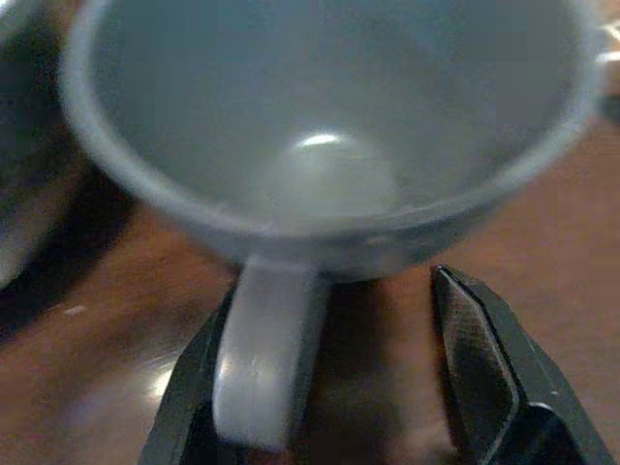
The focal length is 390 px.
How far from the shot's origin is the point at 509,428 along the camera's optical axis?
2.73 inches

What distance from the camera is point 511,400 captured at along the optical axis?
0.069 meters

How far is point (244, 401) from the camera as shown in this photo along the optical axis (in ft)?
0.233

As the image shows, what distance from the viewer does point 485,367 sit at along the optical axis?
0.078m

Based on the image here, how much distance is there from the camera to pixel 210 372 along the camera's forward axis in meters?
0.070

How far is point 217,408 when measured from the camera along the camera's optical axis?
70 millimetres

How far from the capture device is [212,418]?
0.067 m

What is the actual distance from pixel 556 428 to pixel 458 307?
3.3cm

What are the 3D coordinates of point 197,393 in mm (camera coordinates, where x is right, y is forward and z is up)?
(-19, 68, -29)

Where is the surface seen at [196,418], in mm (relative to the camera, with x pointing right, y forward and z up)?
(-19, 65, -32)

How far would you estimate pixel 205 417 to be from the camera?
0.215 ft

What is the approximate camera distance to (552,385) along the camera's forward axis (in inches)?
2.68

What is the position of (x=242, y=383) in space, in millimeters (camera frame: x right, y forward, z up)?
(-12, 68, -27)
